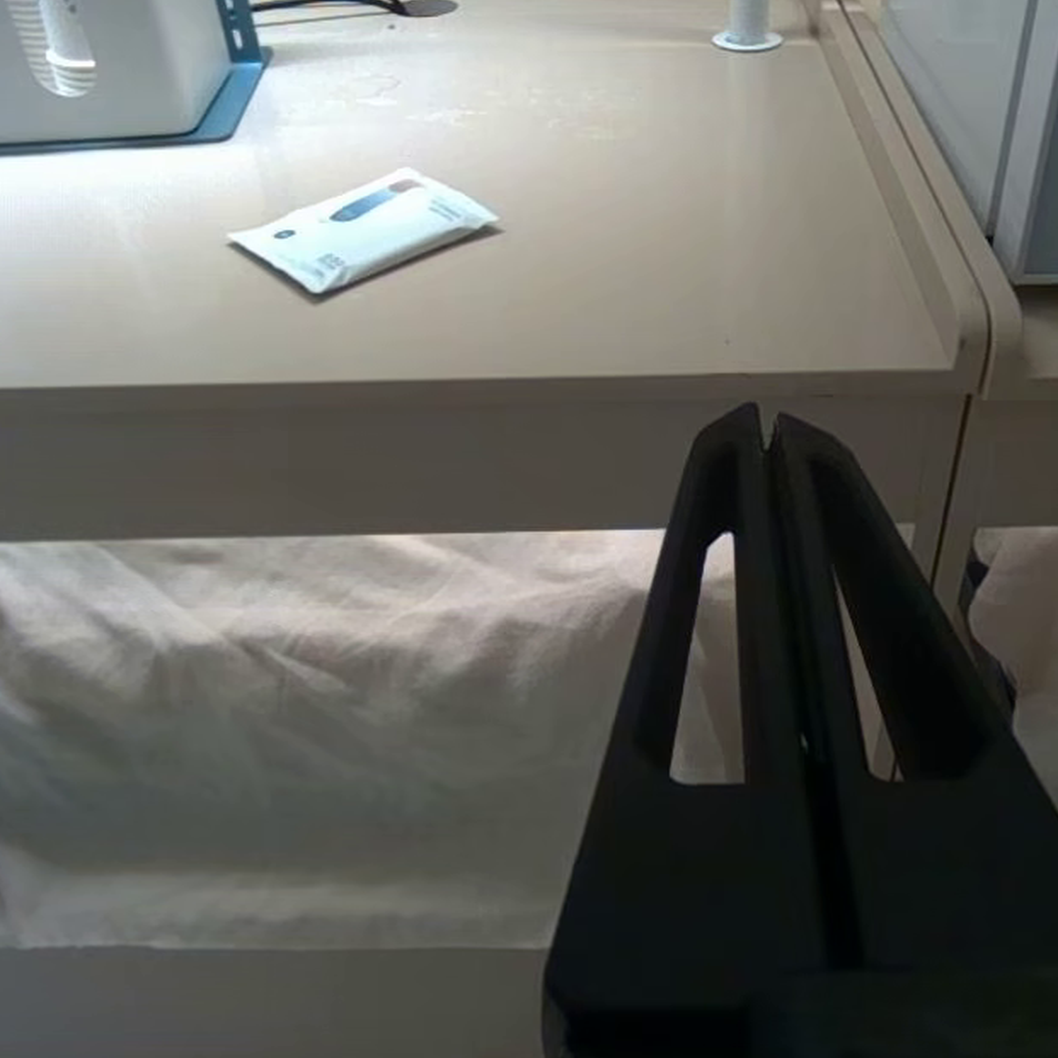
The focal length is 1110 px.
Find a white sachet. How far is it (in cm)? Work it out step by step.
Pixel: (401, 215)
Edge pixels: (272, 266), (463, 194)
Span in the image = sqrt((463 - 272)^2 + (266 - 194)^2) = 204 px
Real span ≈ 12.0 cm
Depth = focal length * real span / span in the image = 1110 * 12.0 / 204 = 65.3 cm
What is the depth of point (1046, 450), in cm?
56.2
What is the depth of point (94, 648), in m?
0.84
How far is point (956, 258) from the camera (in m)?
0.56
